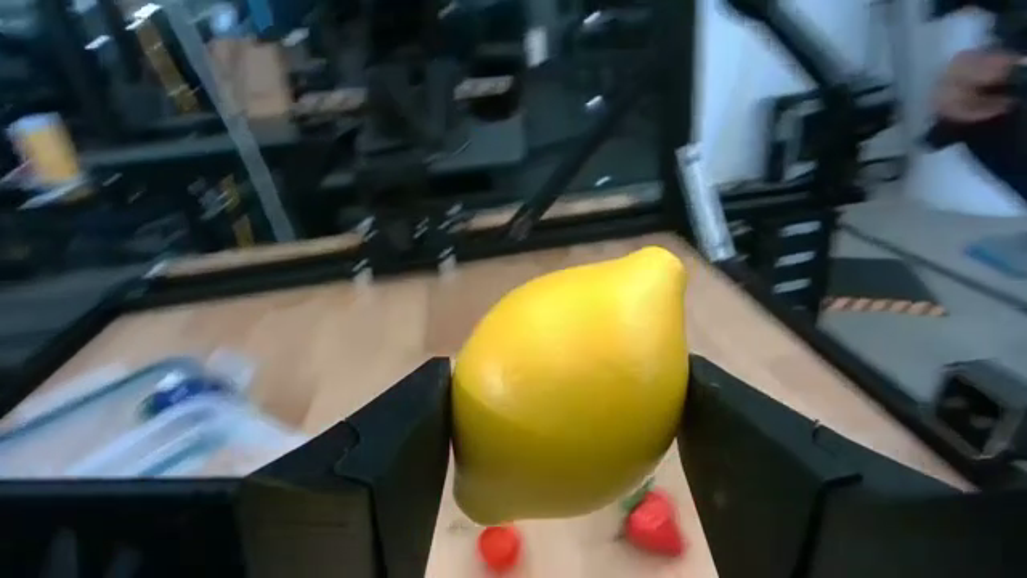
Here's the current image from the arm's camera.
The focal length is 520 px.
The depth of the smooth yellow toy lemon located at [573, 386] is 3.3 inches.
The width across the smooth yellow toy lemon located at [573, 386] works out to 1.6 inches.
